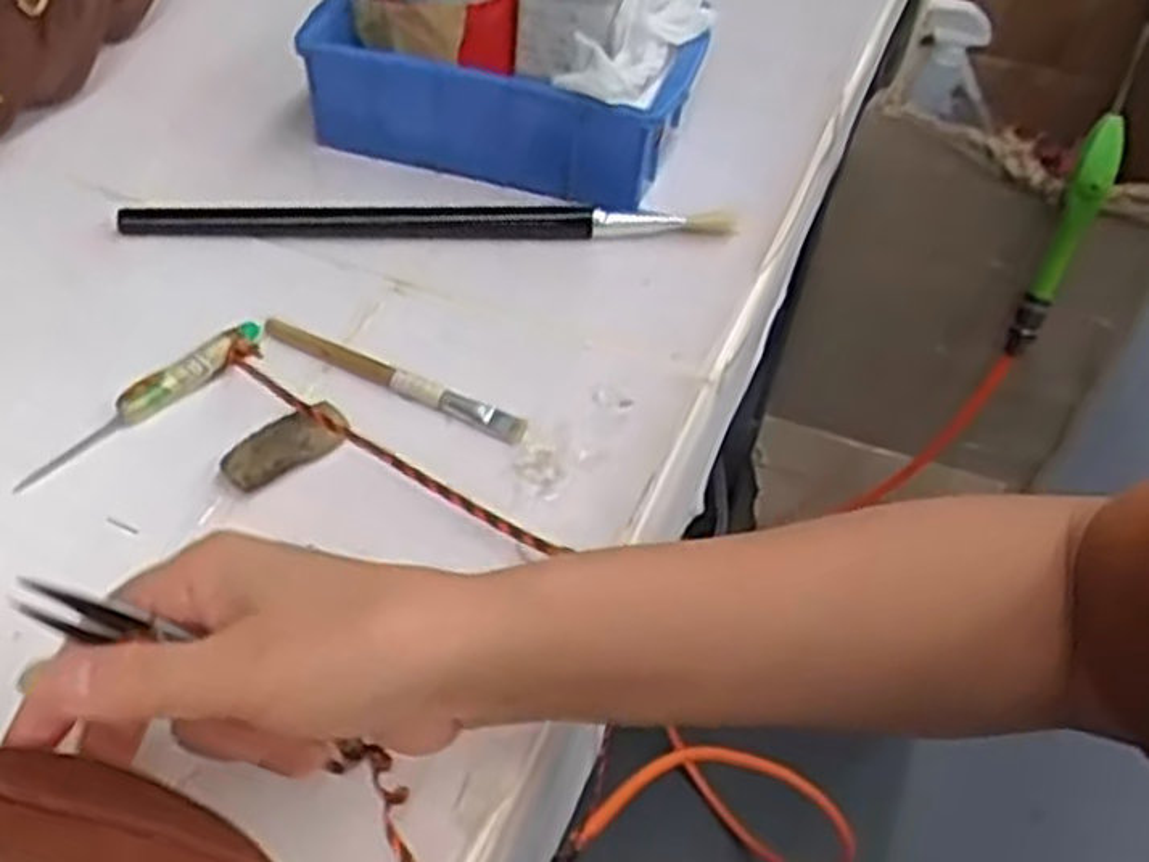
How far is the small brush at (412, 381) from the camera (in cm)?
51.2
